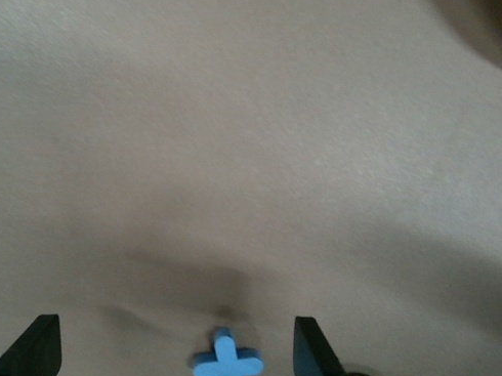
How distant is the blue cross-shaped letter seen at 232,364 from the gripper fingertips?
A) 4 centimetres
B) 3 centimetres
B)
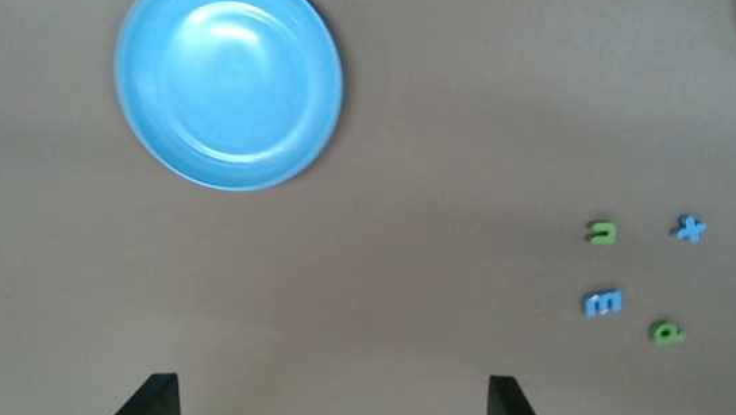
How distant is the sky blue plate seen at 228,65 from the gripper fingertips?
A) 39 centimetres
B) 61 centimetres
A)
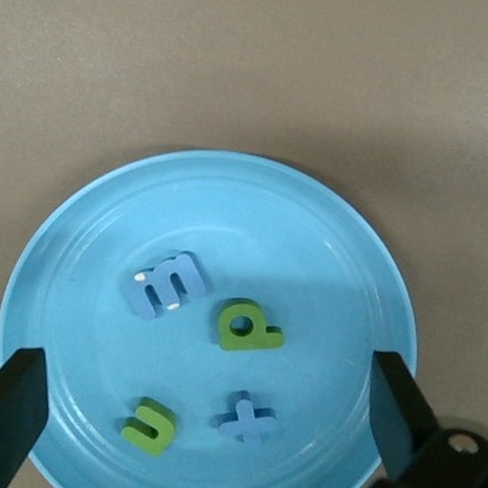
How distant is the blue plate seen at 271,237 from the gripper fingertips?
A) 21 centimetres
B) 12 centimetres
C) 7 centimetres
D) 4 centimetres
B)
